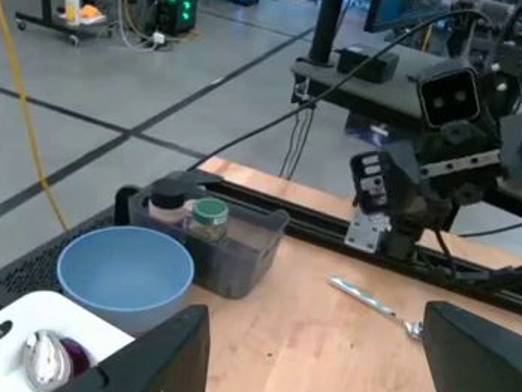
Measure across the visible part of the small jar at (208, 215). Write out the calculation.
True size ≈ 5.2 cm
Edges: (206, 238), (210, 198)
Size in pixels = √((210 - 206)² + (238 - 198)²) = 40 px
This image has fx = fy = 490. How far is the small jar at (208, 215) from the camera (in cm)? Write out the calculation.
Distance from the camera = focal length · true size / size in pixels = 490 · 5.2 / 40 = 63.7 cm
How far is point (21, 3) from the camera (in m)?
4.453
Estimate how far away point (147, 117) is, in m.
3.098
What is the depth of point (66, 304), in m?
0.477
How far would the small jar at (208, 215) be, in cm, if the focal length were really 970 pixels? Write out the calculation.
Distance from the camera = focal length · true size / size in pixels = 970 · 5.2 / 40 = 126.1 cm
